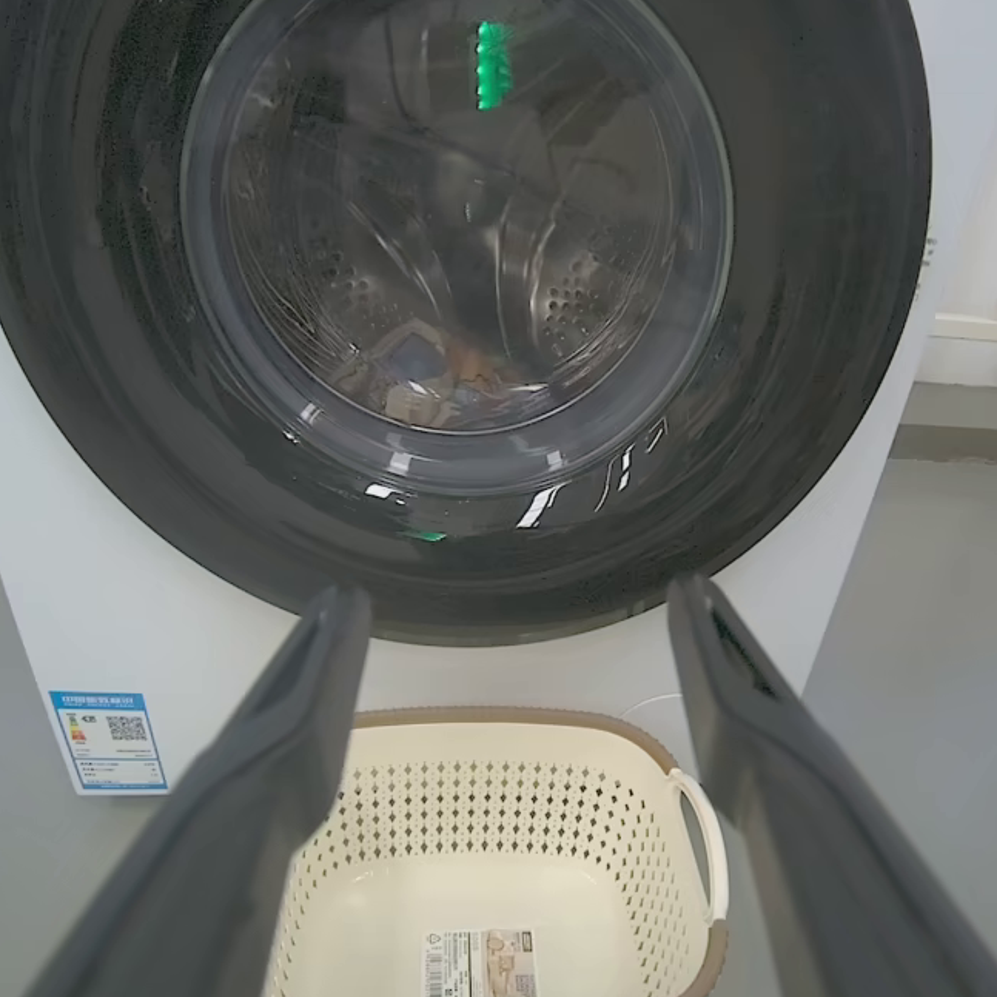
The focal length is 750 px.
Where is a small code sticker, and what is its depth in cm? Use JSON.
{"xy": [475, 959], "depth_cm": 49.9}
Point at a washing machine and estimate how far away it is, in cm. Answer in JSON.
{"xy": [427, 227], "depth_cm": 40.9}
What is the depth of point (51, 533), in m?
0.453
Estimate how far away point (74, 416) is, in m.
0.390
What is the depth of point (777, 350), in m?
0.401
